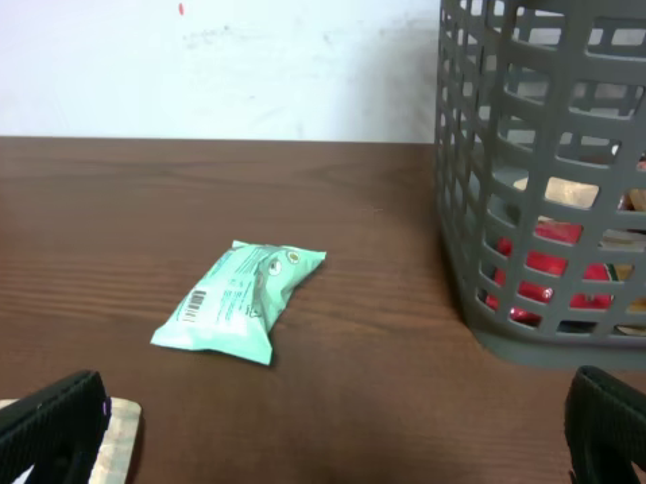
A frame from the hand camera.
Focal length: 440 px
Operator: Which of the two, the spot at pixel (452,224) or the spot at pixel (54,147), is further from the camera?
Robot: spot at pixel (54,147)
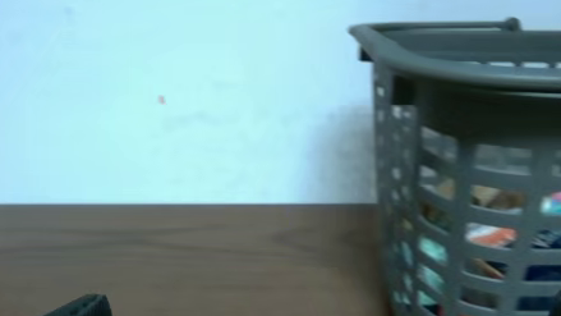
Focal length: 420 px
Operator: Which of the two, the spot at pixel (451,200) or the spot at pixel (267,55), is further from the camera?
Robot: spot at pixel (267,55)
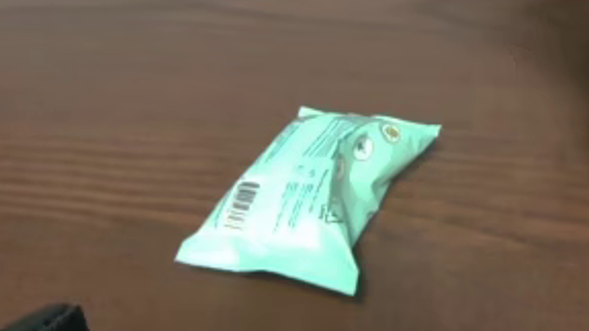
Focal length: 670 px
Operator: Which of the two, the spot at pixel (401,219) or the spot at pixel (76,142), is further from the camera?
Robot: spot at pixel (76,142)
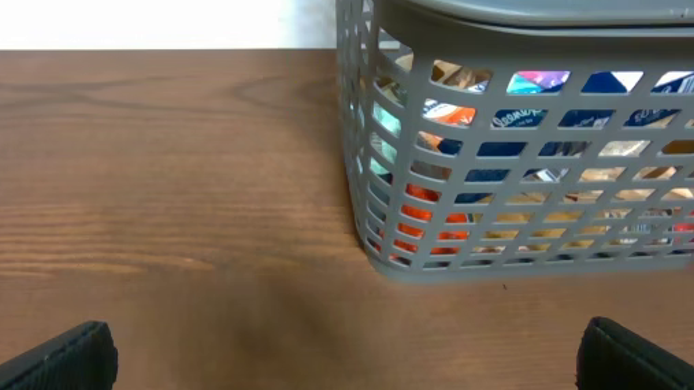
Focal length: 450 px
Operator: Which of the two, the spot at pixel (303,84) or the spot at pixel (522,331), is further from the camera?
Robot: spot at pixel (303,84)
